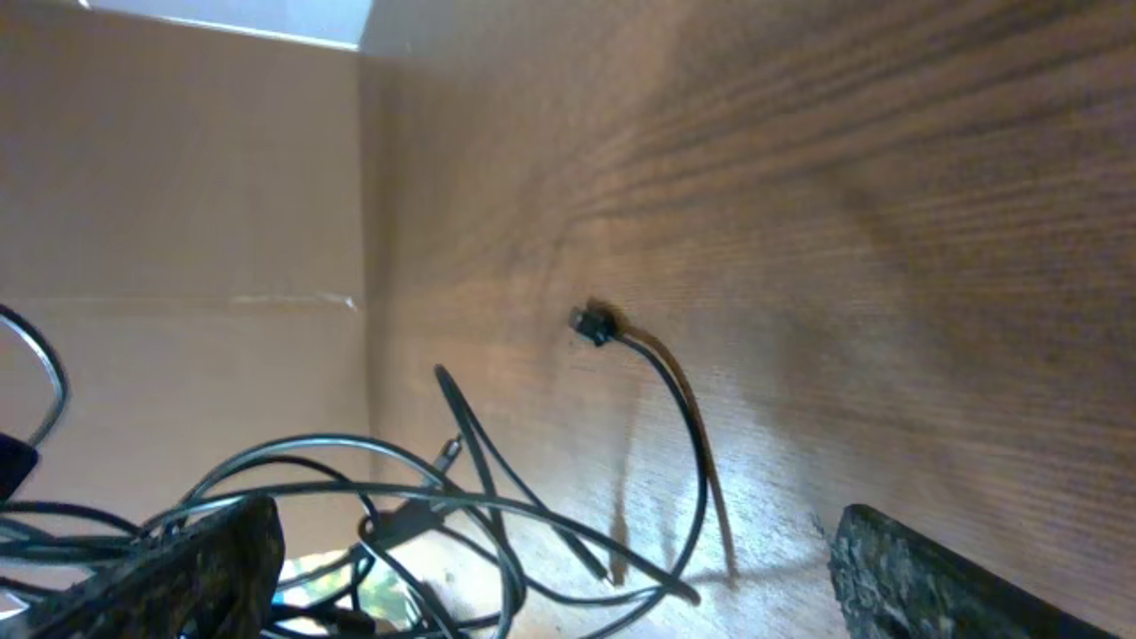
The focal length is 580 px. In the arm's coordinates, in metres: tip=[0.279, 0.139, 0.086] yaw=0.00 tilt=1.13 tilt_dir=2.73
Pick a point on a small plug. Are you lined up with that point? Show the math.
Small plug: pixel (593, 322)
Going straight down, the gripper lands at: (924, 451)
Offset right in the picture ≈ -0.156 m
Offset up in the picture ≈ 0.023 m
Picture right, in the arm's axes = (cos(yaw), sin(yaw)) = (cos(0.00), sin(0.00)) = (1.000, 0.000)
Picture up, in the arm's axes = (-sin(yaw), cos(yaw)) = (0.000, 1.000)
Move = offset right × picture right + offset up × picture up = -0.156 × (1.000, 0.000) + 0.023 × (0.000, 1.000) = (-0.156, 0.023) m
New position = tip + move = (0.279, 0.139) + (-0.156, 0.023) = (0.123, 0.162) m
Distance to move = √((-0.156)² + 0.023²) = 0.158 m
Lined up (within 0.02 m)? 0.158 ≥ 0.02, so no
